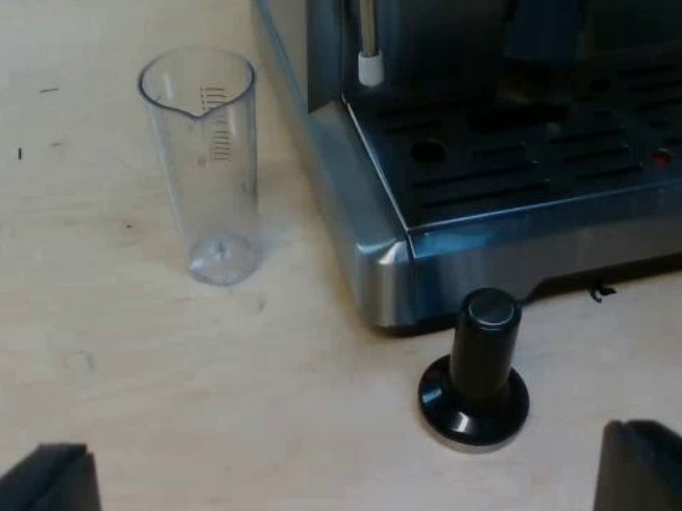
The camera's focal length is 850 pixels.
Out of point (369, 304) and point (473, 326), the one further from the camera is point (369, 304).
Out of point (316, 486) and point (383, 333), closest to the camera is point (316, 486).
Looking at point (477, 161) and point (511, 506), the camera sits closer to point (511, 506).
Along the camera's viewing axis, point (45, 52) is 24in out.
The distance from the camera to the espresso machine at (449, 28) is 18in.
